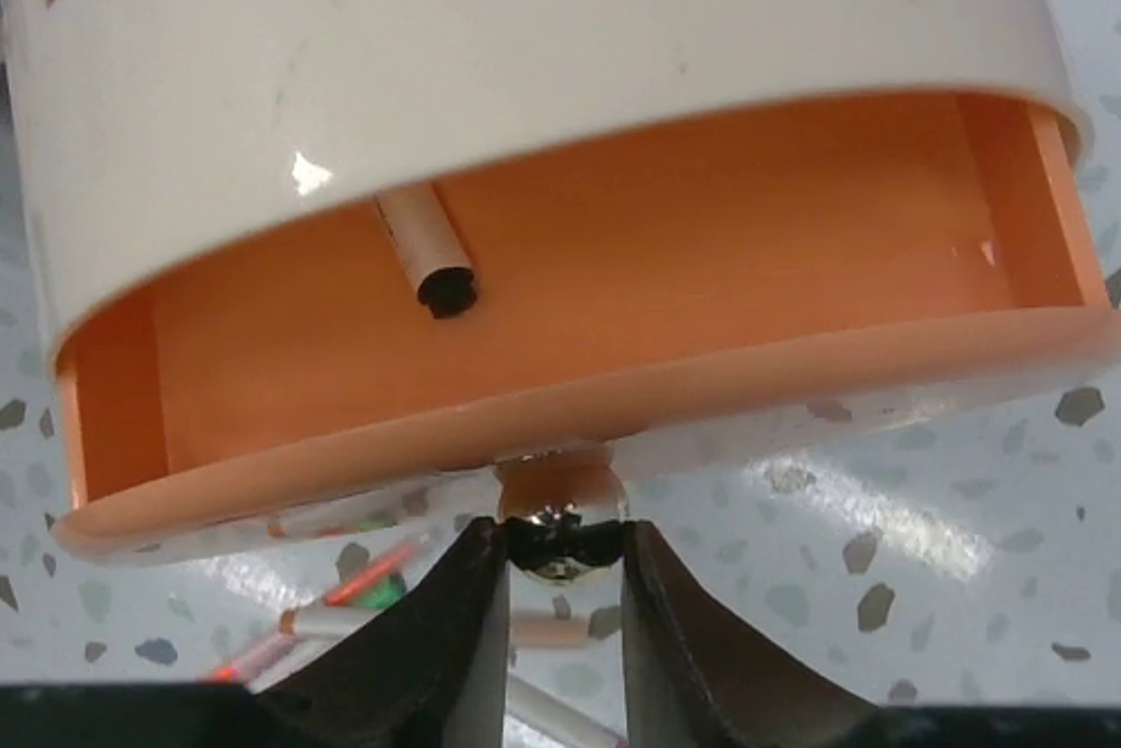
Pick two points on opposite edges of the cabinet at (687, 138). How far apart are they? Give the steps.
True size: about 17.9 cm
Endpoints: (28, 218), (1071, 93)
Apparent size = sqrt((1071 - 28)^2 + (218 - 93)^2) = 1050 px
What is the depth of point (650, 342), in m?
0.173
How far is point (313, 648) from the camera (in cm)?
37.1
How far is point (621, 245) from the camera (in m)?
0.179
